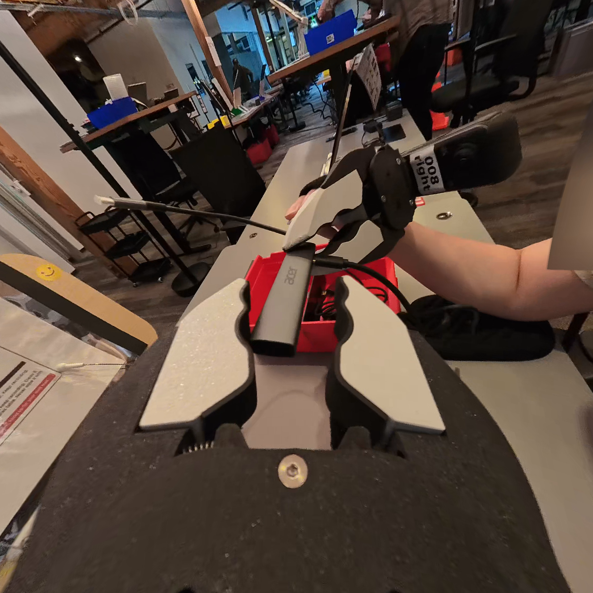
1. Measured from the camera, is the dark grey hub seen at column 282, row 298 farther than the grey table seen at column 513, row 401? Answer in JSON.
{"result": false}
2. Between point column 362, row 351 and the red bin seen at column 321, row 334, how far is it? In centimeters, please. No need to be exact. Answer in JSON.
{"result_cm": 32}
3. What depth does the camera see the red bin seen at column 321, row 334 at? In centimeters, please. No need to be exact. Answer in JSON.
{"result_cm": 40}
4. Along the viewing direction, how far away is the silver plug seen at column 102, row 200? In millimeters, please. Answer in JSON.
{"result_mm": 225}
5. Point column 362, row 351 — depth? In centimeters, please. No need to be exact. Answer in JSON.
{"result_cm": 8}
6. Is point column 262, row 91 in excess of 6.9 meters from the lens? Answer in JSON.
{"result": false}
